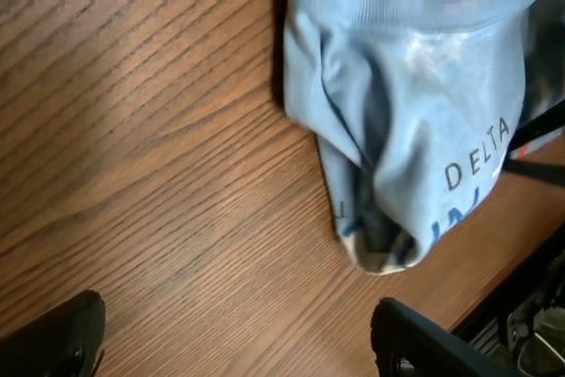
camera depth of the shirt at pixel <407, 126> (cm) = 19.7
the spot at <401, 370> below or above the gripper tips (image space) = below
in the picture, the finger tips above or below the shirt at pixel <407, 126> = below
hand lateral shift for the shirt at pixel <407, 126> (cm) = right: 9.7
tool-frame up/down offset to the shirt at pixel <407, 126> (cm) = up: 1.9
